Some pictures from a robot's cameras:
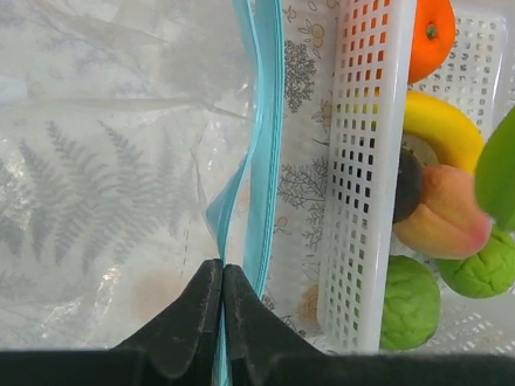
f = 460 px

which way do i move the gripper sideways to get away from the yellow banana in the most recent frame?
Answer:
left
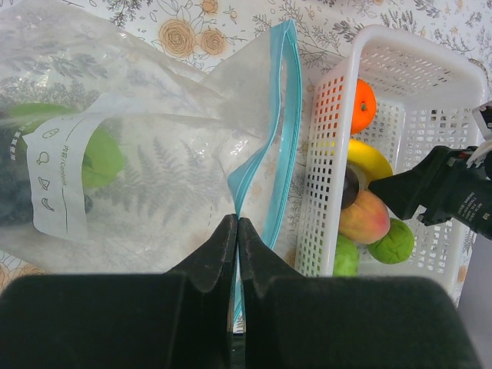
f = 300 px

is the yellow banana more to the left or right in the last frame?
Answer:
right
